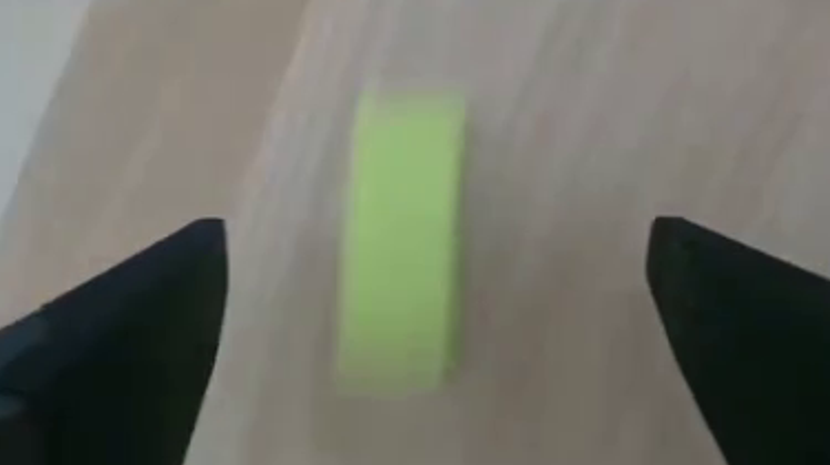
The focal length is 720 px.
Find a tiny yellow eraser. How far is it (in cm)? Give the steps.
Pixel: (408, 136)
Opposite edges: (394, 392), (407, 95)
Size in the image = sqrt((407 - 394)^2 + (392 - 95)^2) = 297 px
Actual size: about 5.4 cm
Distance = focal length * actual size / size in the image = 720 * 5.4 / 297 = 13.1 cm
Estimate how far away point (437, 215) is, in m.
0.131
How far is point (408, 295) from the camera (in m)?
0.129
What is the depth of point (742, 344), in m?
0.084
